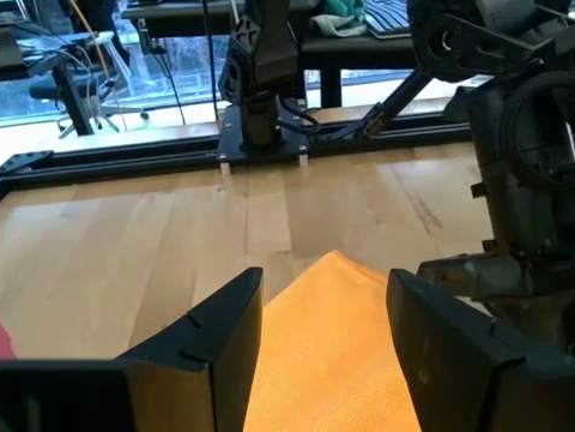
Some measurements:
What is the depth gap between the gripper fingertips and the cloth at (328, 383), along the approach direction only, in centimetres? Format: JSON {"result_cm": 12.0}
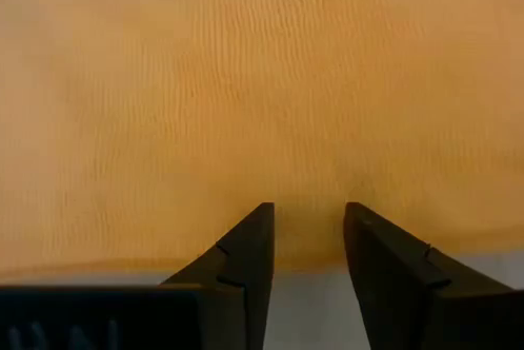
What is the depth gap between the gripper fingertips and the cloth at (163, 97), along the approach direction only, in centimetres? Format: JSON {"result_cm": 3.5}
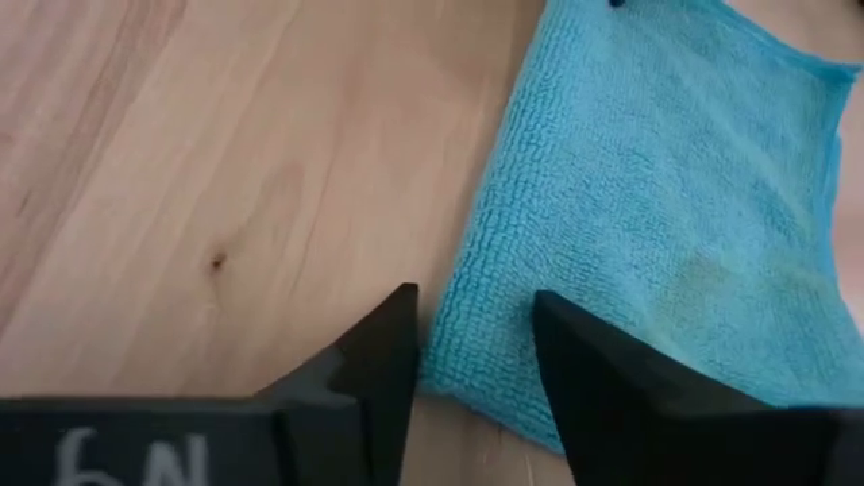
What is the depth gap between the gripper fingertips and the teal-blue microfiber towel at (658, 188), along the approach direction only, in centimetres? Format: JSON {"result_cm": 3.8}
